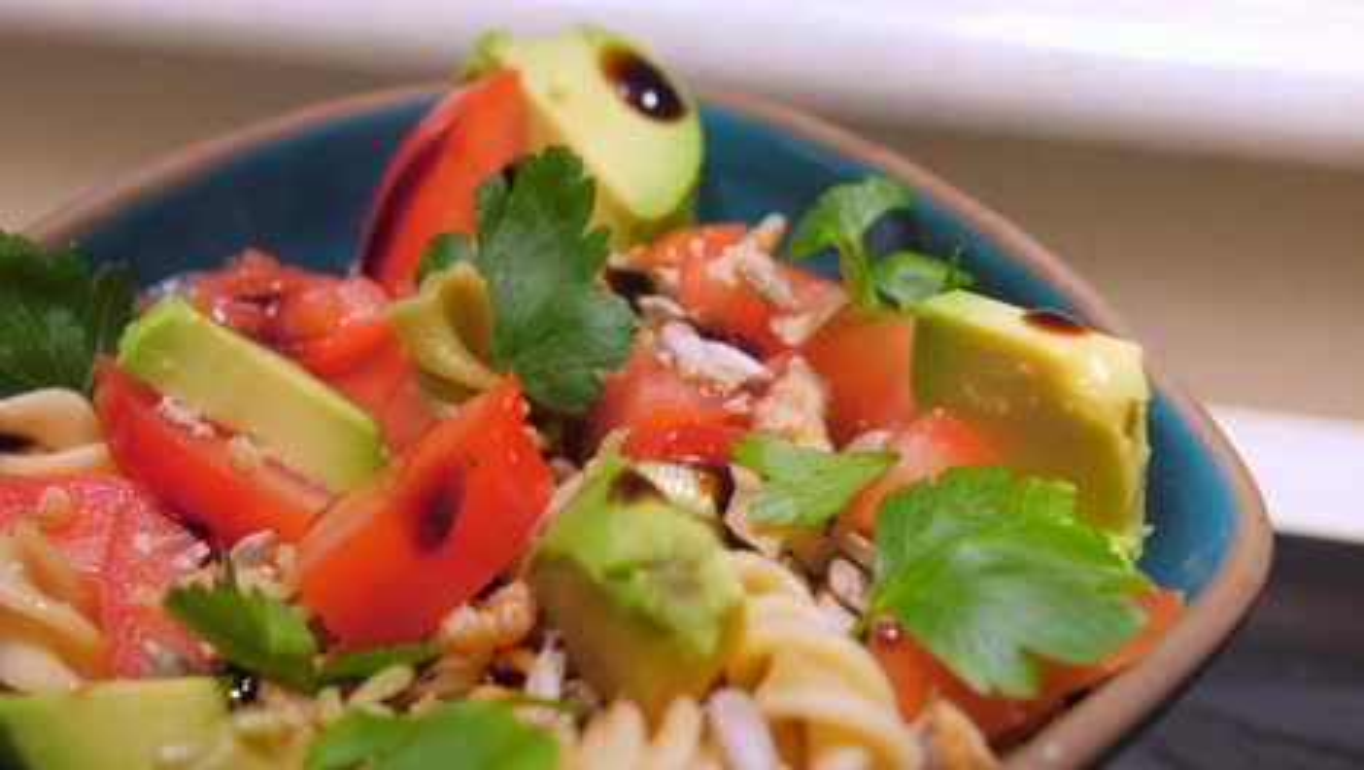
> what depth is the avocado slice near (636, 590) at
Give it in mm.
Depth: 308 millimeters.
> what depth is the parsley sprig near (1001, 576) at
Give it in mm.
Depth: 319 millimeters.
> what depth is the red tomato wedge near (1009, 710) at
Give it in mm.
Depth: 321 millimeters.
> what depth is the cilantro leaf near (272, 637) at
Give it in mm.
Depth: 318 millimeters.
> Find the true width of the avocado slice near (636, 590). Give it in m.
It measures about 0.023 meters.
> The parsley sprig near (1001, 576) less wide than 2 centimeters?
No.
